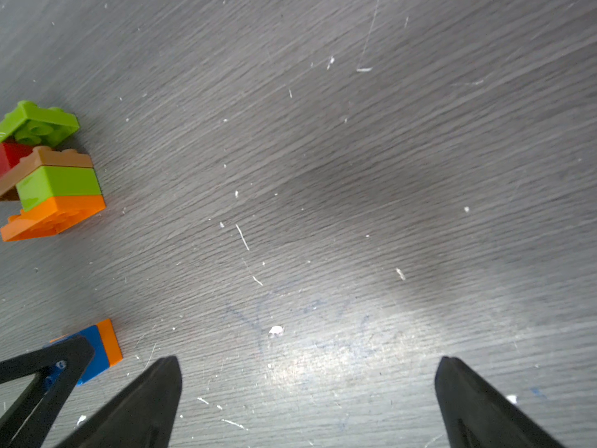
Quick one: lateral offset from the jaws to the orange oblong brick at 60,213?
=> 168 mm to the left.
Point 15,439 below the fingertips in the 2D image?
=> Yes.
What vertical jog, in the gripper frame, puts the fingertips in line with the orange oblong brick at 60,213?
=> 8 mm up.
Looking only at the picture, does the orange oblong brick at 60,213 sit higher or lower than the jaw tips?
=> Higher.
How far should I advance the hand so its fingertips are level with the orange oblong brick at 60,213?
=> Around 96 mm.
